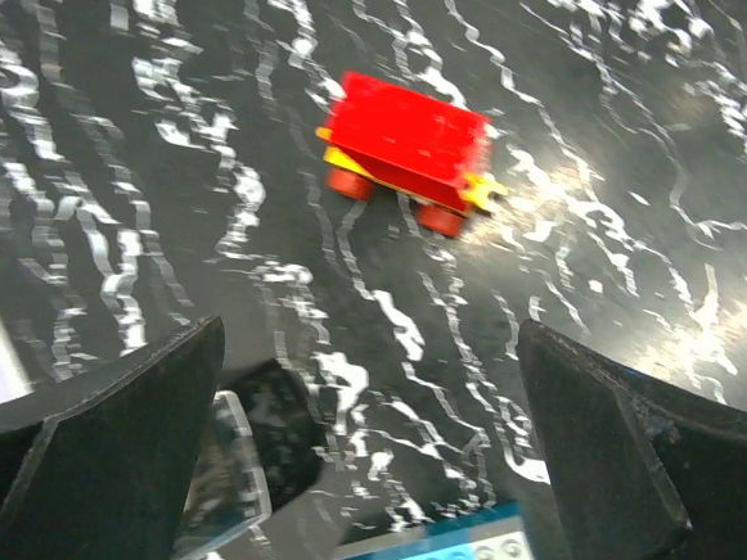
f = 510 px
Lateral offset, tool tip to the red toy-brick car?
For the red toy-brick car: 0.011 meters to the right.
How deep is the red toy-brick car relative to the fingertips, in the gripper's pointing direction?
0.097 meters from the fingertips.
